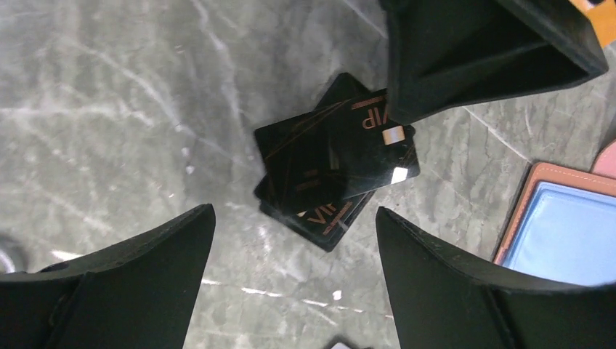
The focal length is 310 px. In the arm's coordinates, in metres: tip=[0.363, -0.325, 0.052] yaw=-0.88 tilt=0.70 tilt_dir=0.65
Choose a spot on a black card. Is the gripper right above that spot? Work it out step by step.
Black card: pixel (338, 152)
Where the gripper would land: (294, 195)
Offset right in the picture ≈ 0.025 m
Offset up in the picture ≈ 0.025 m
Picture right, in the arm's axes = (cos(yaw), sin(yaw)) = (cos(-0.88), sin(-0.88)) = (0.637, -0.771)
Picture up, in the arm's axes = (-sin(yaw), cos(yaw)) = (0.771, 0.637)
Move = offset right × picture right + offset up × picture up = 0.025 × (0.637, -0.771) + 0.025 × (0.771, 0.637) = (0.035, -0.003) m
Target = tip + move = (0.363, -0.325) + (0.035, -0.003) = (0.398, -0.328) m
Length of the move = √(0.035² + (-0.003)²) = 0.035 m
Lined up (within 0.02 m)? 0.035 ≥ 0.02, so no
